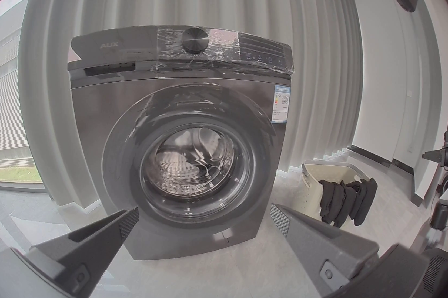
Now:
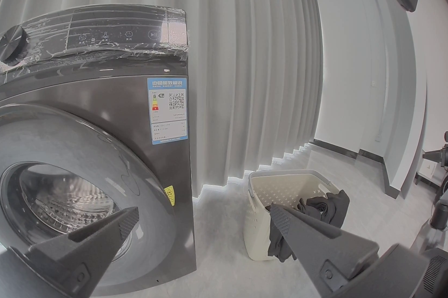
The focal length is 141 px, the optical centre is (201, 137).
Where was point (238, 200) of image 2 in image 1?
[284, 189]
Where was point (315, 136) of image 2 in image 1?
[353, 142]
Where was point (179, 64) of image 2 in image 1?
[288, 79]
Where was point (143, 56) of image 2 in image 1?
[275, 73]
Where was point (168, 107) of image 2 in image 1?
[281, 102]
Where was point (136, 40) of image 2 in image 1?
[273, 63]
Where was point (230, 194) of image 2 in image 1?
[278, 184]
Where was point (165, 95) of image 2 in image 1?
[281, 95]
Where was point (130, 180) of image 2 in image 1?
[263, 140]
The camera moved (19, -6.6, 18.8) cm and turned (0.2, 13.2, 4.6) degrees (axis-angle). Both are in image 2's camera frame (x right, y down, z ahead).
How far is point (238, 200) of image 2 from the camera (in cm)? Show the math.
Match in image 1: (284, 189)
Lens distortion: too large to triangulate
Estimated depth ~ 88.9 cm
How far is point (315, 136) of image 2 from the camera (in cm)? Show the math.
Match in image 1: (353, 142)
Lens distortion: too large to triangulate
Estimated depth ~ 181.5 cm
